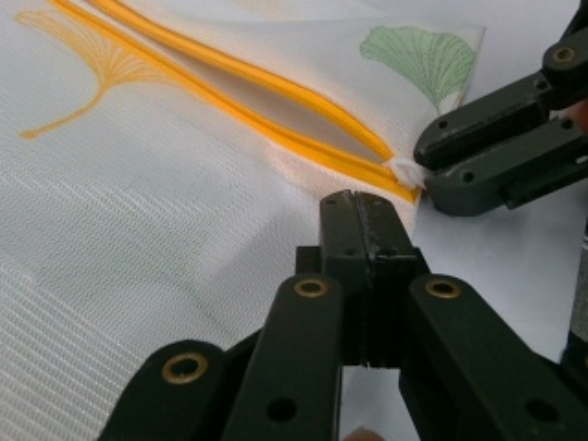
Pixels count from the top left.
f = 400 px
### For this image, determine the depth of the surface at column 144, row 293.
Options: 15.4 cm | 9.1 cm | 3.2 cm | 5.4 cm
9.1 cm

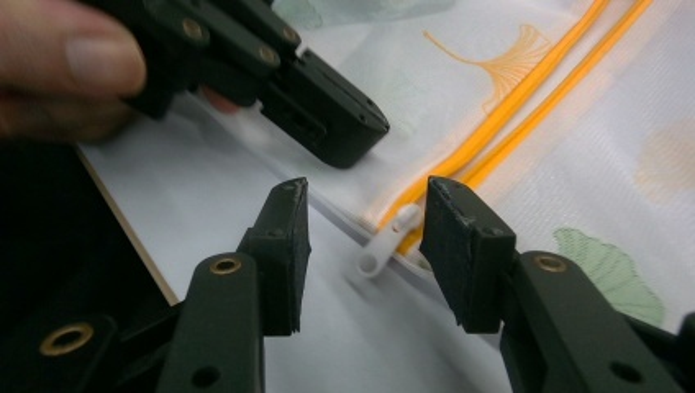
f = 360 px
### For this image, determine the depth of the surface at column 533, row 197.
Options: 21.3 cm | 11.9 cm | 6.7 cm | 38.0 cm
11.9 cm

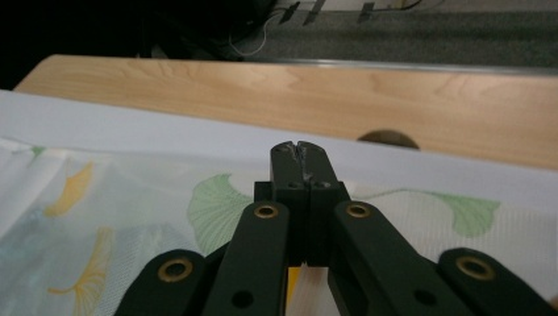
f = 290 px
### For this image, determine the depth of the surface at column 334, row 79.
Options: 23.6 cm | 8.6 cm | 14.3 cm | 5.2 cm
23.6 cm

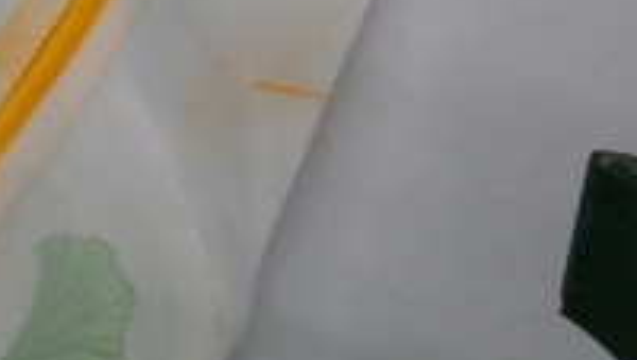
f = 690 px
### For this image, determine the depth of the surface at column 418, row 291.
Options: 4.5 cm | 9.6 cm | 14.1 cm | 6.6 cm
14.1 cm

